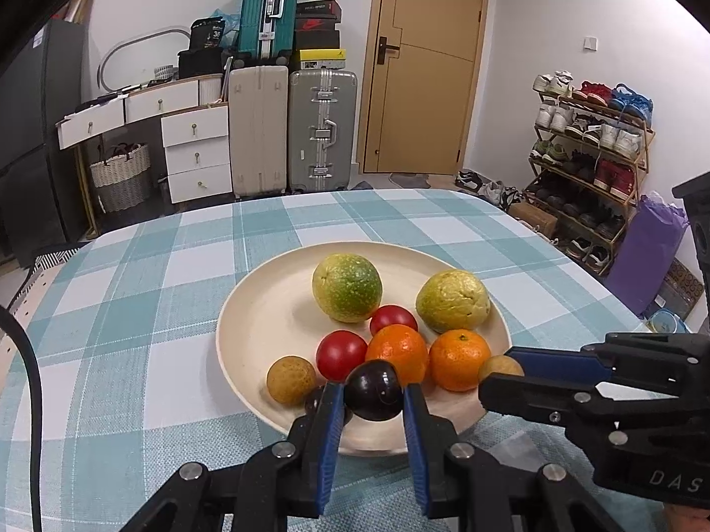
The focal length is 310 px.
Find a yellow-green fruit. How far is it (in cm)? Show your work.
Pixel: (451, 301)
Edge pixels: (416, 305), (488, 296)
Size in the image = √((488 - 416)² + (305 - 296)²) = 73 px
Real size ≈ 5.0 cm
Distance = focal length × real size / size in the image = 310 × 5.0 / 73 = 21.2 cm
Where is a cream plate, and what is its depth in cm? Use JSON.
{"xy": [271, 317], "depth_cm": 21.9}
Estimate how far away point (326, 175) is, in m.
1.501
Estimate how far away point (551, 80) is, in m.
1.089
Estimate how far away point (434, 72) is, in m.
1.709
